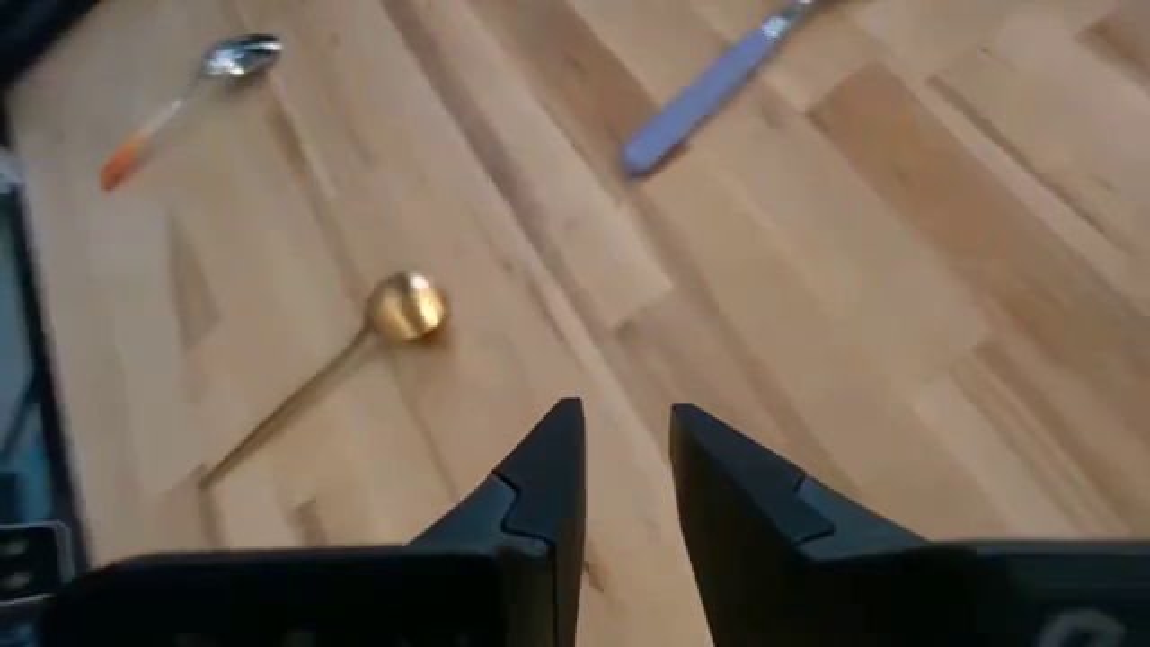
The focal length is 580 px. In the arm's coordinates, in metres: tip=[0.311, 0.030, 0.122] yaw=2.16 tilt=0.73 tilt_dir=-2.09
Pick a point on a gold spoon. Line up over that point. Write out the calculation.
Gold spoon: at (405, 308)
Spot straight below the gripper: (738, 458)
Offset right in the image ~ -0.158 m
Offset up in the image ~ 0.075 m
Image right, in the arm's axes = (cos(yaw), sin(yaw)) = (cos(2.16), sin(2.16)) = (-0.556, 0.831)
Image up, in the arm's axes = (-sin(yaw), cos(yaw)) = (-0.831, -0.556)
Move = offset right * image right + offset up * image up = -0.158 * (-0.556, 0.831) + 0.075 * (-0.831, -0.556) = (0.026, -0.173) m
New position = tip + move = (0.311, 0.030) + (0.026, -0.173) = (0.337, -0.143) m
Distance to move = sqrt(0.026**2 + (-0.173)**2) = 0.175 m
Already lined up (within 0.02 m)? 0.175 >= 0.02, so no
